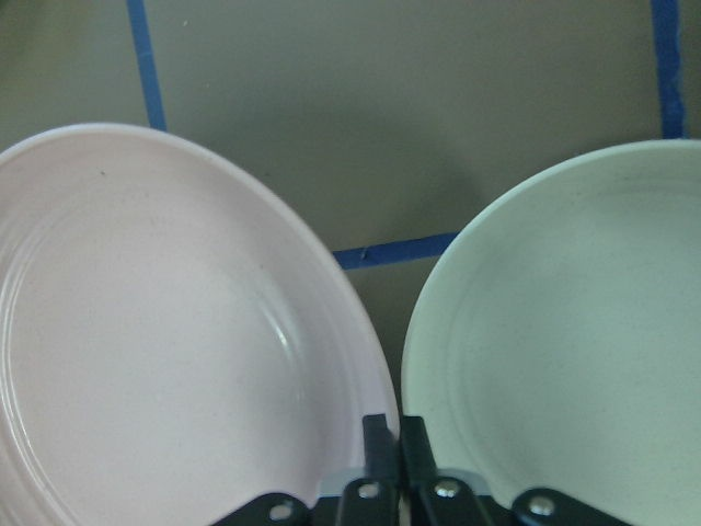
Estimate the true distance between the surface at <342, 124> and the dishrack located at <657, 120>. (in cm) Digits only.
no dishrack visible
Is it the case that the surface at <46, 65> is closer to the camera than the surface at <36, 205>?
no
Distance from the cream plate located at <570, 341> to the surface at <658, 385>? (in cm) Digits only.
4
